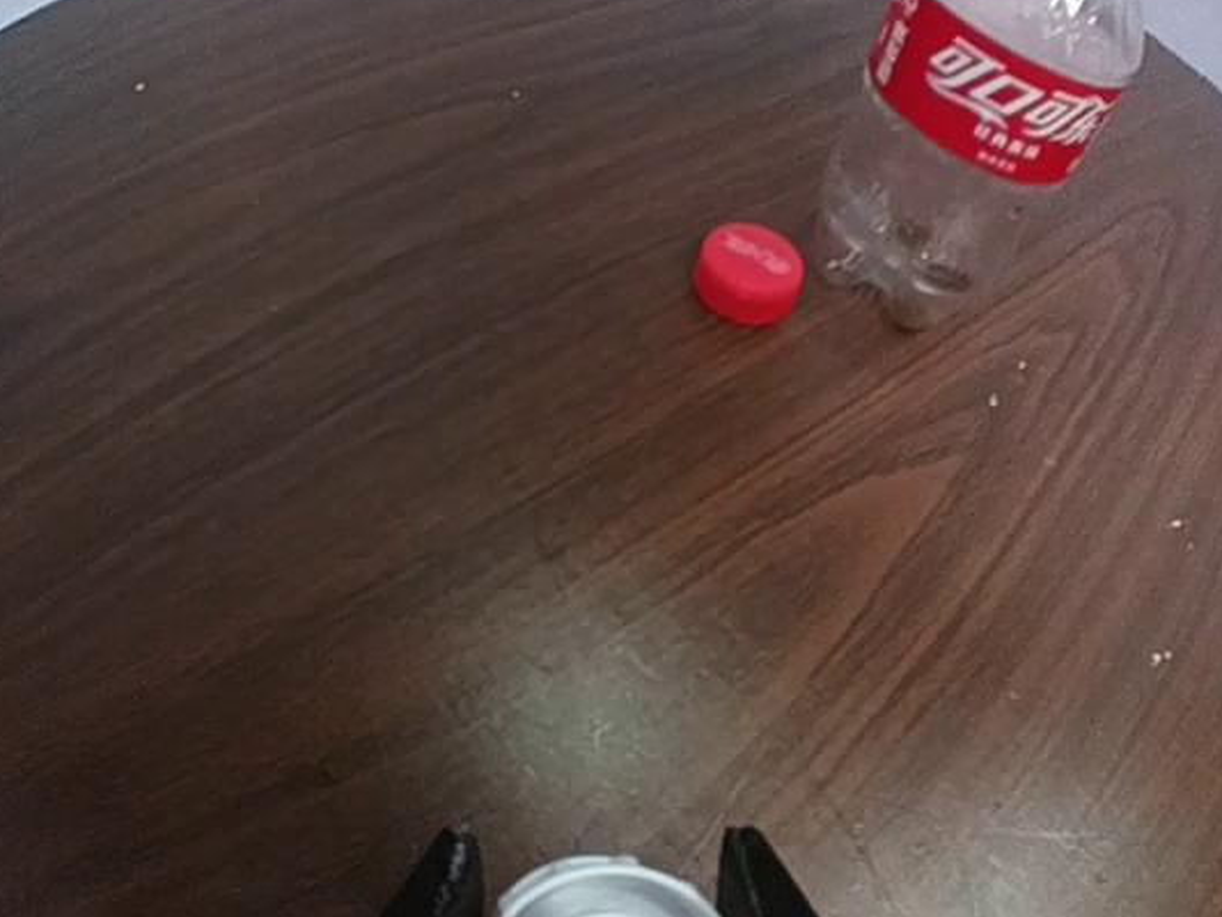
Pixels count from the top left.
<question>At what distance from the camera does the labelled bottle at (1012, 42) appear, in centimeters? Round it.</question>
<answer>Approx. 13 cm</answer>
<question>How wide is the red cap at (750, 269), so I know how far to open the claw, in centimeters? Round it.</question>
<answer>Approx. 3 cm</answer>
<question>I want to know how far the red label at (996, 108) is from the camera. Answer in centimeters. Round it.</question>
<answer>Approx. 14 cm</answer>
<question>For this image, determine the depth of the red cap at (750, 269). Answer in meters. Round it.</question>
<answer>Approx. 0.20 m</answer>
